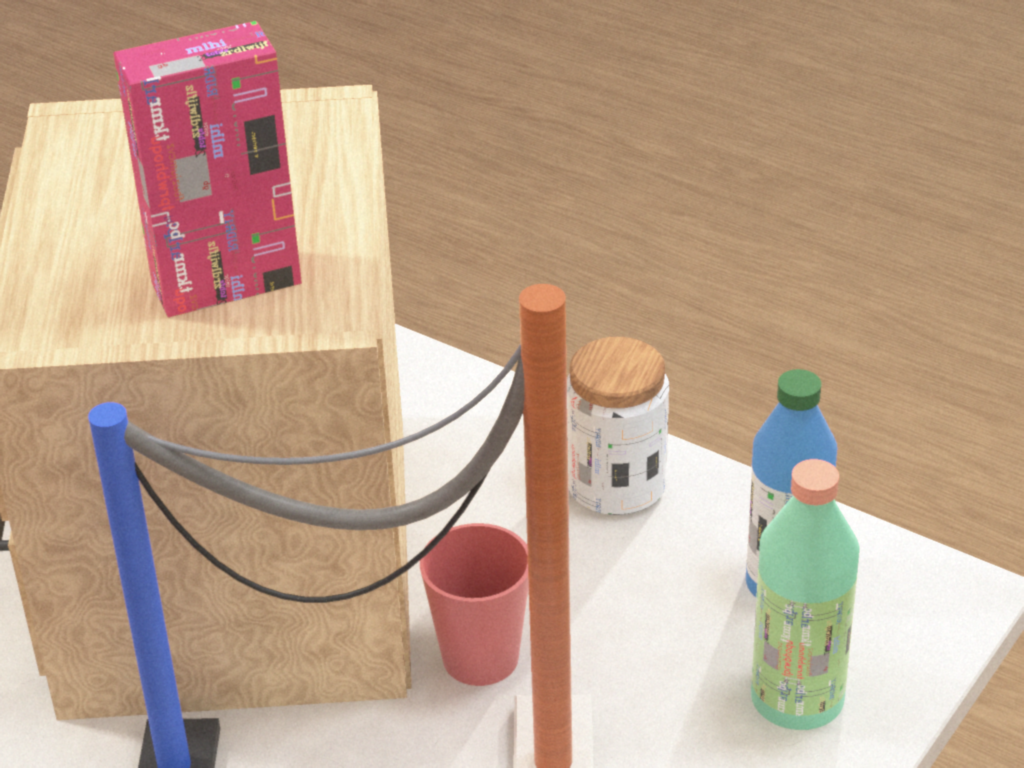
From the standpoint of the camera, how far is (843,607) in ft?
4.696

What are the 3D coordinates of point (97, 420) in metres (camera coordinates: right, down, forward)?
(-0.244, 0.021, 1.267)

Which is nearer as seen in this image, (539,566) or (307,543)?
(539,566)

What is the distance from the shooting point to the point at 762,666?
4.852 ft

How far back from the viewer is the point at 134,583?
4.409ft

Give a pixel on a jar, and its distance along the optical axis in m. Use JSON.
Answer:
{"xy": [617, 425], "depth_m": 1.606}

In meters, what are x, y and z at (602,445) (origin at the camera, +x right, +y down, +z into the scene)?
(0.068, 0.046, 1.621)

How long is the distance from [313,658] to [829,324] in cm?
147.3

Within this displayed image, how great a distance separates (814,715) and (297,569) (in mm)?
370

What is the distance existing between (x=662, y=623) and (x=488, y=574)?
0.450 ft

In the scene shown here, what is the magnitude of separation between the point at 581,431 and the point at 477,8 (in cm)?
199.9

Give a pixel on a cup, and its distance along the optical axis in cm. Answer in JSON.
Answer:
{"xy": [477, 624], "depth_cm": 148.5}

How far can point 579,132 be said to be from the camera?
321.5 centimetres

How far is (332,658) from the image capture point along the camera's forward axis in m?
1.500

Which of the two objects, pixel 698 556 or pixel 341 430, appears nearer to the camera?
pixel 341 430

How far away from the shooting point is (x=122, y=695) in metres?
1.510

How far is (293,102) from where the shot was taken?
155.5cm

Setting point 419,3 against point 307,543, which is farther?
point 419,3

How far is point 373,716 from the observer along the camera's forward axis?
1.517 m
